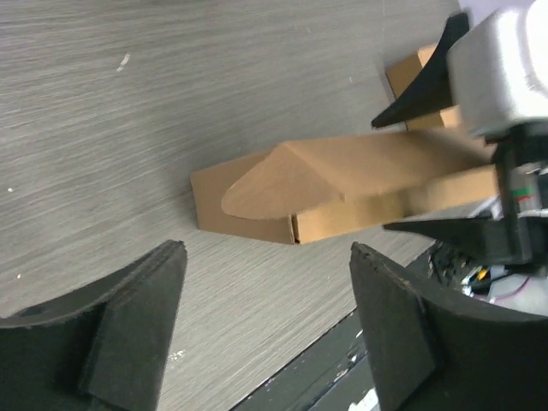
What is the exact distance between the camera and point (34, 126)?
0.964 feet

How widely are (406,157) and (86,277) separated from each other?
0.287 metres

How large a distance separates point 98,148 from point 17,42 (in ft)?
0.362

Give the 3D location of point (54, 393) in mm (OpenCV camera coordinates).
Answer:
(-42, 35, 63)

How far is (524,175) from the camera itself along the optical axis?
162mm

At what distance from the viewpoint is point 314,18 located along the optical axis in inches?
18.53

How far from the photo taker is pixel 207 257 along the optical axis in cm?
35.8

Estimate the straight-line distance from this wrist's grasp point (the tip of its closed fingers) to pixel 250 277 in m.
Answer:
0.240

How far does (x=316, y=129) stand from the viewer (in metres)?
0.449

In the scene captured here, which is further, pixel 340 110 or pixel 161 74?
pixel 340 110

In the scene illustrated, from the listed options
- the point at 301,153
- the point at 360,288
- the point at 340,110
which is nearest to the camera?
the point at 360,288

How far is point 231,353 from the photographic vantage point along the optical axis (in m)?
0.359

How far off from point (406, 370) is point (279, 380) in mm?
335

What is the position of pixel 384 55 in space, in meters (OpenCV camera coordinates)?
(0.175, -0.244, 0.535)

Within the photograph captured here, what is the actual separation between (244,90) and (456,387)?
386 millimetres

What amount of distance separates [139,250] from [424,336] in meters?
0.299

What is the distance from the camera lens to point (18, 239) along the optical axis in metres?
0.280

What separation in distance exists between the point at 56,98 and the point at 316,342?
38.2cm

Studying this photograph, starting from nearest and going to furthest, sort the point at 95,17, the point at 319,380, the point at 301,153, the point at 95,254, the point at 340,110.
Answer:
1. the point at 301,153
2. the point at 95,254
3. the point at 95,17
4. the point at 319,380
5. the point at 340,110

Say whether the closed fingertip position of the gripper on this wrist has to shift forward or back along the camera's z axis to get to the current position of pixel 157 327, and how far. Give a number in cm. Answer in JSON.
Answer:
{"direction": "back", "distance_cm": 3.8}

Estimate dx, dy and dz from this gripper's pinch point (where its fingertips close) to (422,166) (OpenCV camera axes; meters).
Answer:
(0.101, -0.045, 0.072)

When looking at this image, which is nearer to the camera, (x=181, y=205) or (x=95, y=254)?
(x=95, y=254)

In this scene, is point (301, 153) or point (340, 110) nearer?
point (301, 153)

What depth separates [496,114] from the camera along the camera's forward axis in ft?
0.396

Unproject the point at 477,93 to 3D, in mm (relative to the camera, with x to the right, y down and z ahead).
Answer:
(78, -44, 128)

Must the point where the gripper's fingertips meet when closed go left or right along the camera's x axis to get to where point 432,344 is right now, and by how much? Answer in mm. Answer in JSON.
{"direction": "right", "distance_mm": 38}

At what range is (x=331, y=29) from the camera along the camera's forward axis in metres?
0.484
